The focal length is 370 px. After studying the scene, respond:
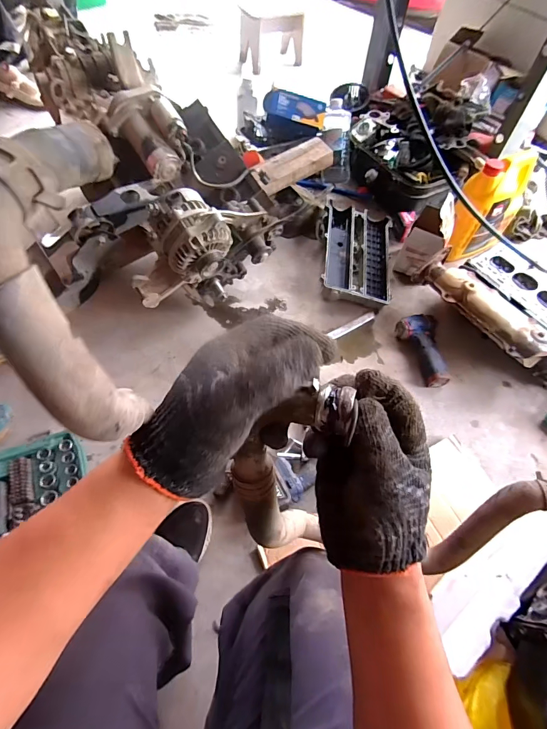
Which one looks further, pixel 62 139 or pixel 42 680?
pixel 42 680

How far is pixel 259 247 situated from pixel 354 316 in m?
0.386

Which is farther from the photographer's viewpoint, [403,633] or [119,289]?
[119,289]

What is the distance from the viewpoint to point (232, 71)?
5.734 feet

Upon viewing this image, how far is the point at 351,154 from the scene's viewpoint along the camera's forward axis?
4.241 ft

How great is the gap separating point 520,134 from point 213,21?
1753 mm

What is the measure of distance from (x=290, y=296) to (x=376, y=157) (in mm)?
564

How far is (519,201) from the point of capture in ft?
3.573

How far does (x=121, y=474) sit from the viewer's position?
22.1 centimetres

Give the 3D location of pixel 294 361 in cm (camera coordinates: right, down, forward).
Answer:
(1.2, -0.2, 20.9)

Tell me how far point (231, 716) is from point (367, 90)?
179.6cm

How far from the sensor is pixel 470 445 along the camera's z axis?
0.873 m

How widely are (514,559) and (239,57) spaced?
2.255m

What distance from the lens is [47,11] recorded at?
34.65 inches

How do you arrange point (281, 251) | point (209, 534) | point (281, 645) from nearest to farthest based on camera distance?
1. point (281, 645)
2. point (209, 534)
3. point (281, 251)

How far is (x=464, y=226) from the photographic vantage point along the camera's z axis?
1080mm

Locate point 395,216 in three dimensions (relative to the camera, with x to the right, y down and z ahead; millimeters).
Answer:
(403, -487, 1224)

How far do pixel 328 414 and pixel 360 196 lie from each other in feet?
4.003

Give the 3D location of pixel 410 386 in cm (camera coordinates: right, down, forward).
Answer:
(36.1, 5.9, 98.2)

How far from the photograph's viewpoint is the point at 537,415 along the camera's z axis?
0.907 meters

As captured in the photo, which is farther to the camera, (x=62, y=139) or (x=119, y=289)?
(x=119, y=289)

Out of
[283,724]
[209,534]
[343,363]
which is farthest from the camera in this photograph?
[343,363]

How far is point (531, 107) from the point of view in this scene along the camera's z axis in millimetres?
1126
